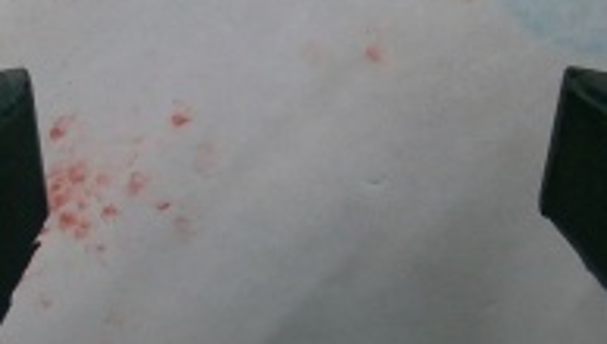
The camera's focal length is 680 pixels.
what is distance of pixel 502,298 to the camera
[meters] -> Around 0.121 m.
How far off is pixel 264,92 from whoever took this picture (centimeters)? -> Around 15.2 cm.
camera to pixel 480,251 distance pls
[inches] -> Around 4.9 in.
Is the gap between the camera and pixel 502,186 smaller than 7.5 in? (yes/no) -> Yes.
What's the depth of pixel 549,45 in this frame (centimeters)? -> Around 13.9 cm.
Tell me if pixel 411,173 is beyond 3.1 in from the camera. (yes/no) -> Yes.
